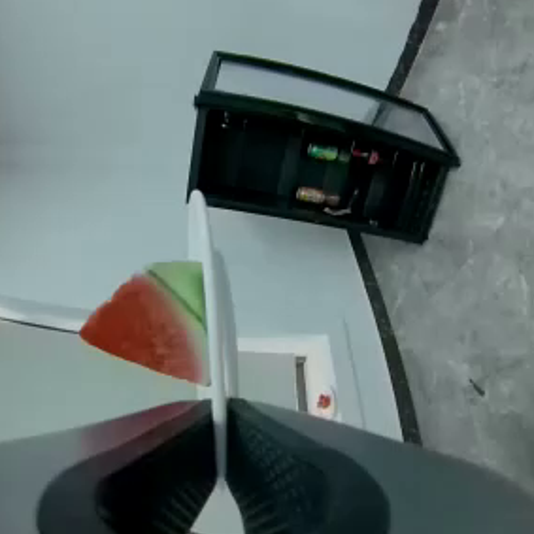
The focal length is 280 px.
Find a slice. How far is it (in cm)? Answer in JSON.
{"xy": [148, 323], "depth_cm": 10.8}
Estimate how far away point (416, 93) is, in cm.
121.8
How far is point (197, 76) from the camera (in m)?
1.333
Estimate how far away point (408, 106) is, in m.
1.119
